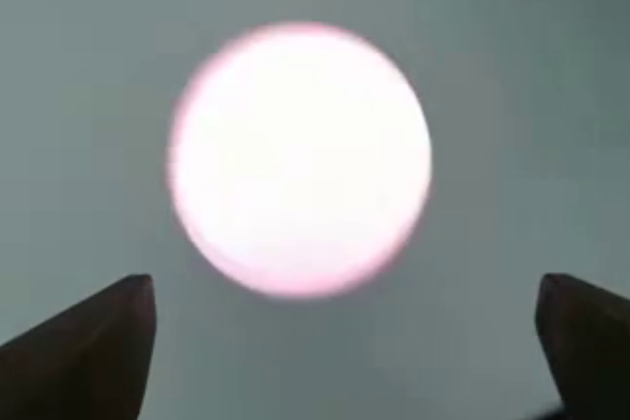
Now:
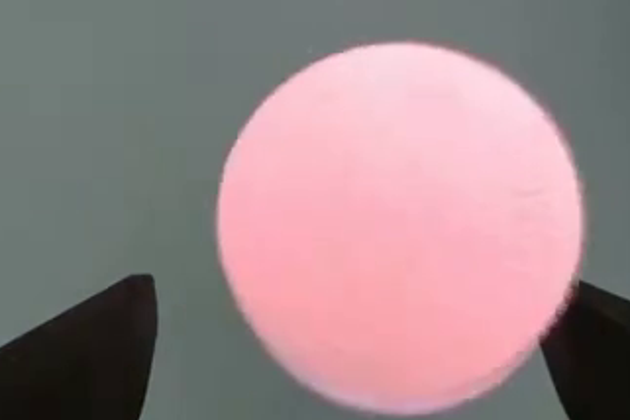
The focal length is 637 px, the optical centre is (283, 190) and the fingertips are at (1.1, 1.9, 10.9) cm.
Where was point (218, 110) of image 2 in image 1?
[151, 100]
